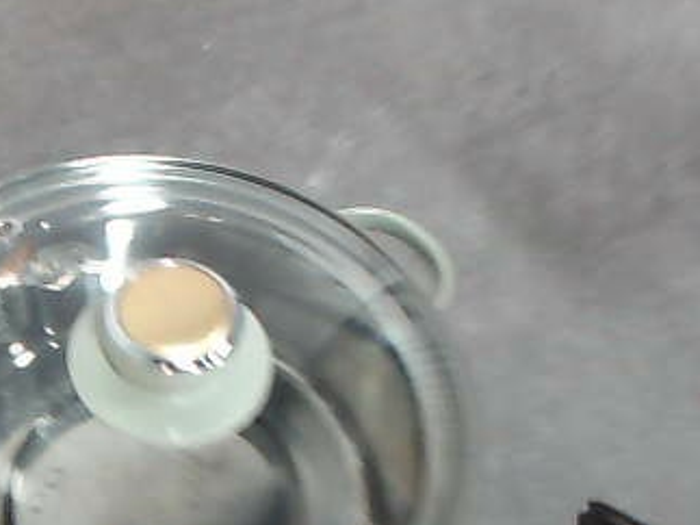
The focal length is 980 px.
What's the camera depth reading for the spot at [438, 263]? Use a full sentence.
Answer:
Relative to the camera, the spot at [438, 263] sits at a depth of 45.9 cm.
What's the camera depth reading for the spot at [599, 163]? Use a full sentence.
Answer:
Relative to the camera, the spot at [599, 163] sits at a depth of 69.7 cm.
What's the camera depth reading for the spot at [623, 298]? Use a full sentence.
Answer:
Relative to the camera, the spot at [623, 298] sits at a depth of 62.5 cm.
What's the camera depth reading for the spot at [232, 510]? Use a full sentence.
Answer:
Relative to the camera, the spot at [232, 510] sits at a depth of 46.9 cm.
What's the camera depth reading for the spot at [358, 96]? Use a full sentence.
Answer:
Relative to the camera, the spot at [358, 96] sits at a depth of 69.5 cm.
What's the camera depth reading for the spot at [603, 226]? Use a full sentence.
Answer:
Relative to the camera, the spot at [603, 226] sits at a depth of 66.0 cm.
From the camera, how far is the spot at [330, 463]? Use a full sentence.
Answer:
Measured from the camera, the spot at [330, 463] is 46.4 cm away.
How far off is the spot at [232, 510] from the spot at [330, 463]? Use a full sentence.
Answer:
The Euclidean distance from the spot at [330, 463] to the spot at [232, 510] measures 5.4 cm.
